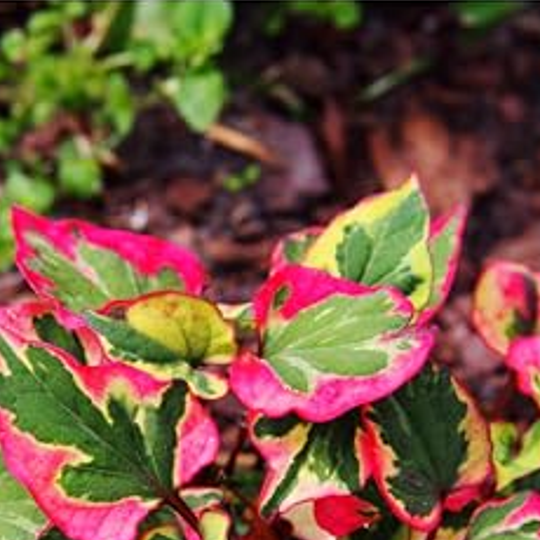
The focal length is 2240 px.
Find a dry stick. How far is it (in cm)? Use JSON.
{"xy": [243, 144], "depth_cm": 82.9}
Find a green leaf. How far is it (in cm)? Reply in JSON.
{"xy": [95, 440], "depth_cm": 54.1}
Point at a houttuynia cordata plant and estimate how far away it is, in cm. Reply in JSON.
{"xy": [172, 538], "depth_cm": 55.2}
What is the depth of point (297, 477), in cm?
54.2
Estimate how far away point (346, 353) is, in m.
0.537
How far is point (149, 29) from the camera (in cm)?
80.3
